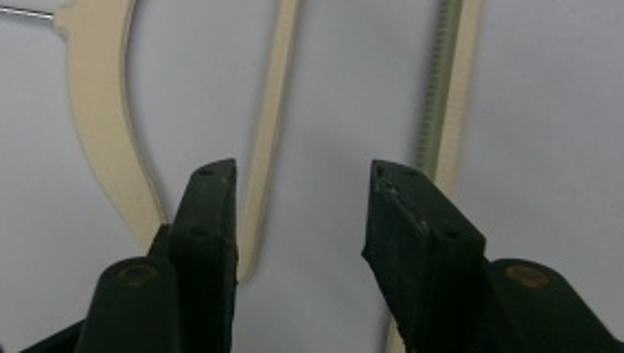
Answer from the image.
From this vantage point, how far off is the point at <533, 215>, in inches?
About 6.2 inches

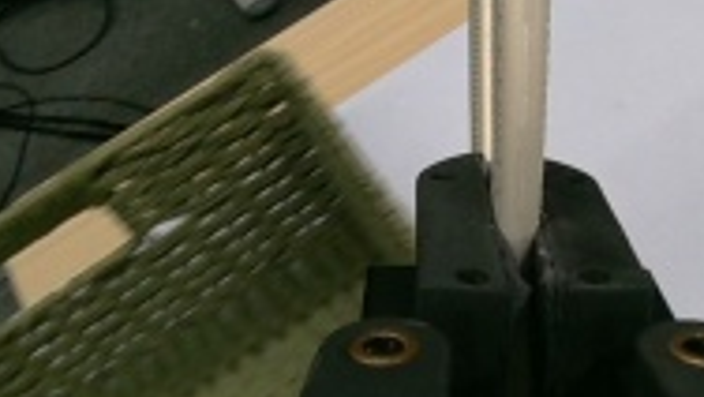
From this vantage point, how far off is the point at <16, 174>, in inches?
About 60.5 inches

